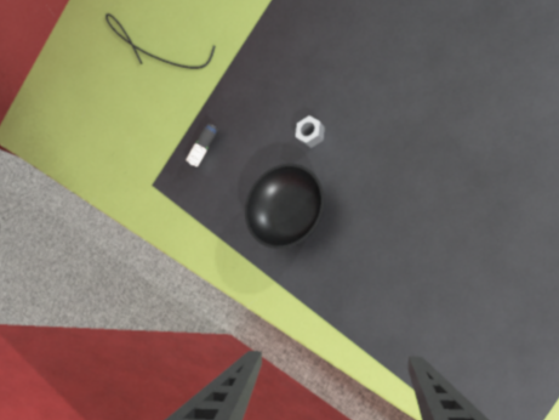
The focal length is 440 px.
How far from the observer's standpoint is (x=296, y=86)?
50.0cm

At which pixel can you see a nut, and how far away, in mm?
[314, 136], 454 mm

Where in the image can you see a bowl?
(284,206)

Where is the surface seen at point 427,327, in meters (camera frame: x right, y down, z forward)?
(0.128, 0.101, 0.360)

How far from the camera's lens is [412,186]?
403 millimetres

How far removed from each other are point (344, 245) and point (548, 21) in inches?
10.94

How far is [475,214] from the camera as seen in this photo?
36.8 centimetres

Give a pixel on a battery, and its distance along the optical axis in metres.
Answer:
(201, 145), 0.525 metres

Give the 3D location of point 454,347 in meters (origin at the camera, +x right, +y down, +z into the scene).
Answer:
(0.146, 0.116, 0.345)

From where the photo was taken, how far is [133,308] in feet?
5.72

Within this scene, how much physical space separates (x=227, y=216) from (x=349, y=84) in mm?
194

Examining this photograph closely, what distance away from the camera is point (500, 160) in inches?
14.62

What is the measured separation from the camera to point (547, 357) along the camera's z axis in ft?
1.02

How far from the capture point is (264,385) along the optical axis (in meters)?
1.19

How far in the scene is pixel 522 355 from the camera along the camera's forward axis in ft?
1.05
